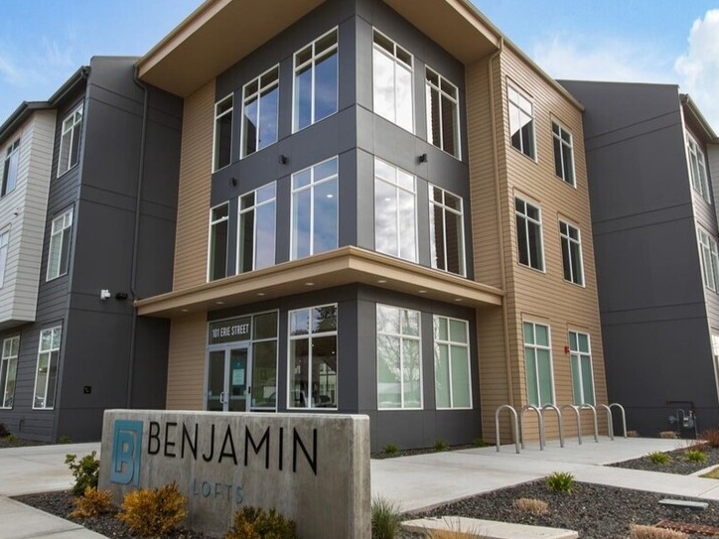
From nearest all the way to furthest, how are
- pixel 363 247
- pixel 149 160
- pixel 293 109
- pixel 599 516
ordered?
1. pixel 599 516
2. pixel 363 247
3. pixel 293 109
4. pixel 149 160

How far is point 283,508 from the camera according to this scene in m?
5.11

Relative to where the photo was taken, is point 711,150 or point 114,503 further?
point 711,150

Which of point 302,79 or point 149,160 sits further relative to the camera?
point 149,160

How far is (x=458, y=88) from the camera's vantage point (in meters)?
17.0

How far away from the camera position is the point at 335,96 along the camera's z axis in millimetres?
14172

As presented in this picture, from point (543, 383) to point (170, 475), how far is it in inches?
457

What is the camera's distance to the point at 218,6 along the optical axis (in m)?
15.1

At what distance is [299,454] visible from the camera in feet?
16.7

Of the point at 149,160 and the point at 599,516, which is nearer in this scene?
the point at 599,516

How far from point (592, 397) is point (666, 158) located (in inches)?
296

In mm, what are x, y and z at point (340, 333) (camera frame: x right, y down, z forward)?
(-413, 1325, 12905)

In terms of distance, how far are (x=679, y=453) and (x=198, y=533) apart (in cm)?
983

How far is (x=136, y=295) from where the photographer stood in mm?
17289

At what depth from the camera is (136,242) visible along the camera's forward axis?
686 inches

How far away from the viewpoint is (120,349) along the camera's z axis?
16807mm

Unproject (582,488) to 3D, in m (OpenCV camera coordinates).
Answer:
(2.79, 2.74, 7.84)

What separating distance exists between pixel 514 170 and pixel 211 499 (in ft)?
42.5

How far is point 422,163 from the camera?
15.0 metres

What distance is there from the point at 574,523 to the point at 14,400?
55.9 ft

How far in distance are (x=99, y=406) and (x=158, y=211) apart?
19.0ft

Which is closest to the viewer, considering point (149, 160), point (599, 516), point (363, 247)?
point (599, 516)

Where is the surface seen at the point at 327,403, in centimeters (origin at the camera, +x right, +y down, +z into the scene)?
(-69, 281, 1298)
